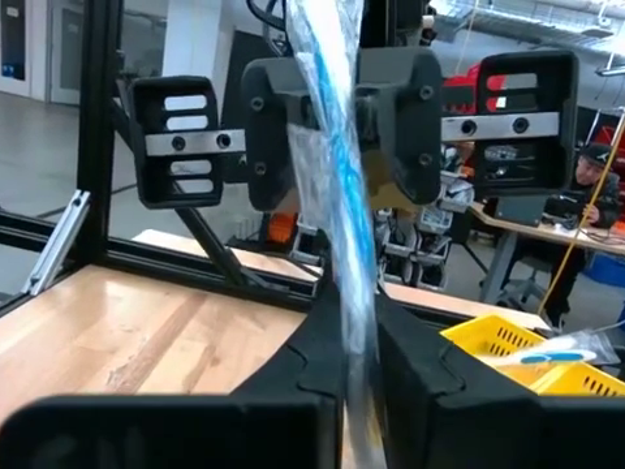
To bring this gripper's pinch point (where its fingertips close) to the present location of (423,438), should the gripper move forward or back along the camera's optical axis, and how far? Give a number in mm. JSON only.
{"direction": "back", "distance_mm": 49}

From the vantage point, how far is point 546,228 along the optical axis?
6.476ft

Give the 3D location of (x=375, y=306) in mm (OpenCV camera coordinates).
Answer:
(14, 16, 95)

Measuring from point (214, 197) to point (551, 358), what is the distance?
46.8 centimetres

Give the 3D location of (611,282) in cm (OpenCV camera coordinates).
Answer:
(243.6, 38.8, 339.8)

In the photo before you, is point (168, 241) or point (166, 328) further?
point (168, 241)

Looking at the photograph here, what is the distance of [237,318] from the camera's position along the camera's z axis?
0.548 metres

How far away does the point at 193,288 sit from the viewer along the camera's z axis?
60.0 cm

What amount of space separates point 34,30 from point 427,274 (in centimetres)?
508.6

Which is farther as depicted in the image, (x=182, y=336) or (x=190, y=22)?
(x=190, y=22)

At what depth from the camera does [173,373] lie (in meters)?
0.422

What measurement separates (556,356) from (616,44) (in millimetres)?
4841

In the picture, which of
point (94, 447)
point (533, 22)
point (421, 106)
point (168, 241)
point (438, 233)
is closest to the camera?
point (94, 447)

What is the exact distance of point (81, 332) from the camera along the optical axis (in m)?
0.453

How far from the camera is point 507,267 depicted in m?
2.318

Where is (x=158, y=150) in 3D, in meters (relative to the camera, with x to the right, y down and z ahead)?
(-0.069, -0.038, 0.187)

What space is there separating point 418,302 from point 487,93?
0.554m

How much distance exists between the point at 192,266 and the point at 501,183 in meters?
0.519

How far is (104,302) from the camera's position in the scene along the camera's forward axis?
1.696ft

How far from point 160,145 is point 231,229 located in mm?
2801

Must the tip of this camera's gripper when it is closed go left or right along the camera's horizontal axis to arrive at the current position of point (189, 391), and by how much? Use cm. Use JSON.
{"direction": "left", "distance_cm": 12.9}

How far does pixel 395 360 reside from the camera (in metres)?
0.073

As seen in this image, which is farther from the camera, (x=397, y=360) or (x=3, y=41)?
(x=3, y=41)

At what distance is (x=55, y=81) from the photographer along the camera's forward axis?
15.869ft

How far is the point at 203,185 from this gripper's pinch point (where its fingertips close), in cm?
11.8

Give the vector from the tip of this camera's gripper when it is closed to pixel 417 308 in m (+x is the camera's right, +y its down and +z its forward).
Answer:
(0.151, 0.095, 0.539)

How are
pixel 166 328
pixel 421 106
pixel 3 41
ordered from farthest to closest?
pixel 3 41 > pixel 166 328 > pixel 421 106
